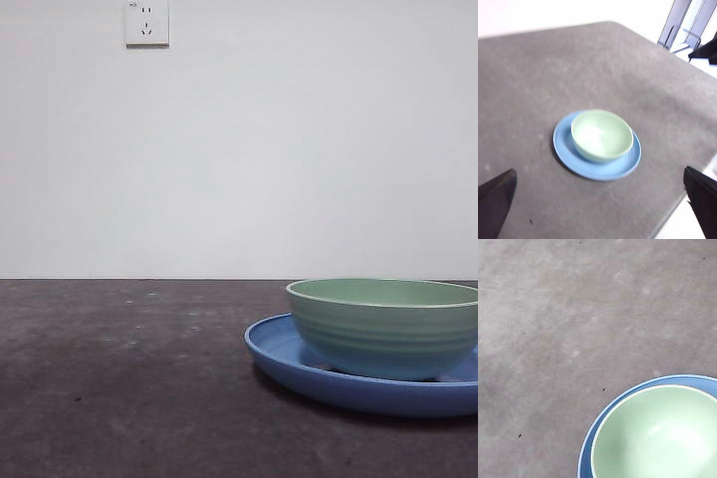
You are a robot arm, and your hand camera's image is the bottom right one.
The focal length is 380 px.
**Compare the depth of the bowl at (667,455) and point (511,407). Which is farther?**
Point (511,407)

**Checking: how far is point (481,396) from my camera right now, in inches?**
21.0in

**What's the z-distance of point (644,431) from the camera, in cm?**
40.8cm

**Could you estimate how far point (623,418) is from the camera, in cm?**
38.9cm

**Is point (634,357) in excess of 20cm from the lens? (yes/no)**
Yes

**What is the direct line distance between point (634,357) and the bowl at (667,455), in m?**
0.141m

